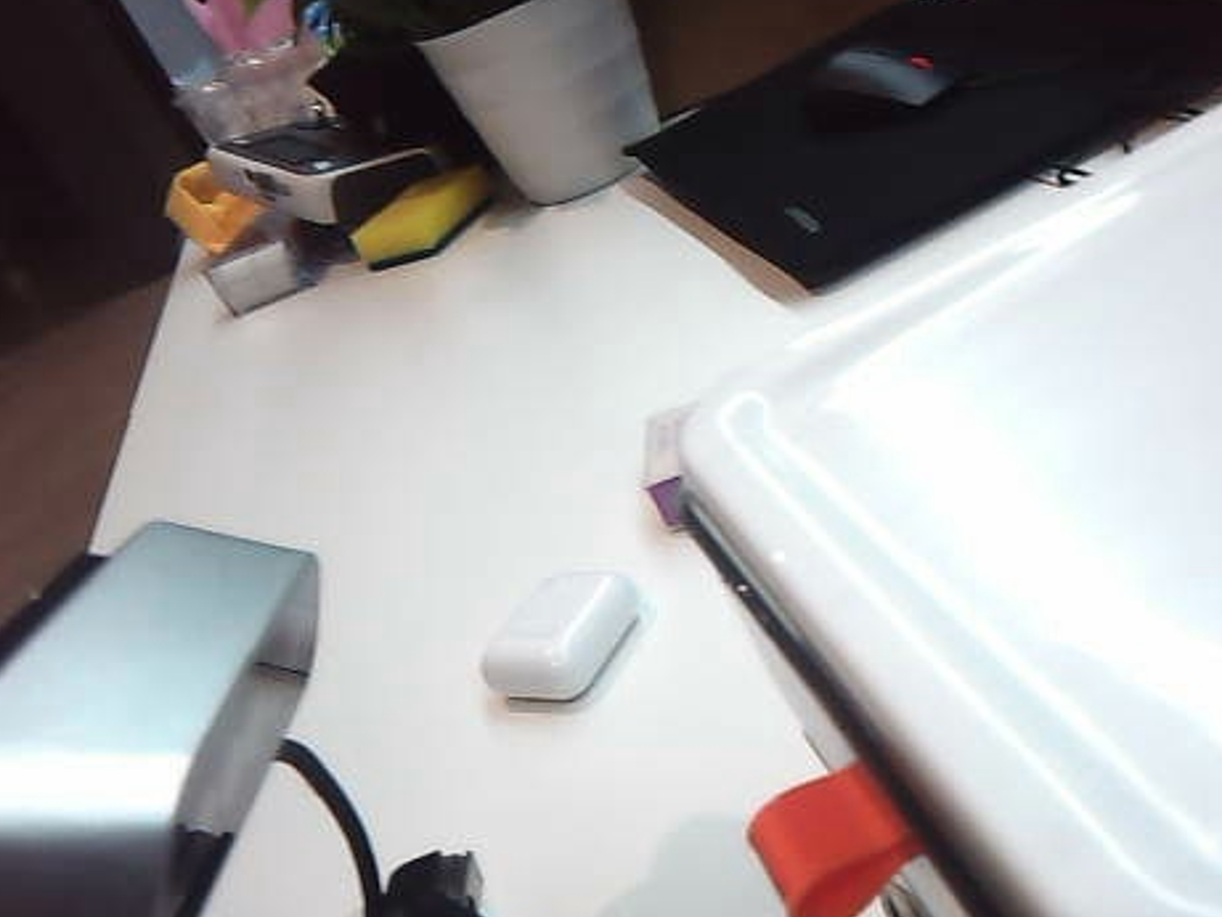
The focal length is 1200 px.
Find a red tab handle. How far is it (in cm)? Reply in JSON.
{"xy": [831, 838], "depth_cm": 14.2}
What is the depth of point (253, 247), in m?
1.008
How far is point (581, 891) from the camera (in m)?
0.344
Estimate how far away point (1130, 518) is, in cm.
12.7
